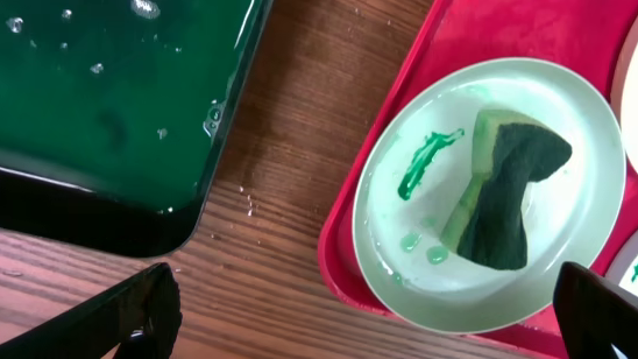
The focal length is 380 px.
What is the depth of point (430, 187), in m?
0.244
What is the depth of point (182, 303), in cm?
23.1
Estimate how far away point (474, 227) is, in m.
0.225
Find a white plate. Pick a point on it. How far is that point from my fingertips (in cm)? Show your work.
Where the fingertips would meet: at (365, 284), depth ≈ 9.5 cm
White plate: at (458, 296), depth ≈ 26.8 cm
Ahead = object depth - fingertip depth = 26.8 - 9.5 = 17.3 cm
Right of the fingertips ≈ 6.5 cm
Down from the fingertips ≈ 7.0 cm
Distance = √(ahead² + right² + down²) = √(17.3² + 6.5² + 7.0²) = 19.8 cm
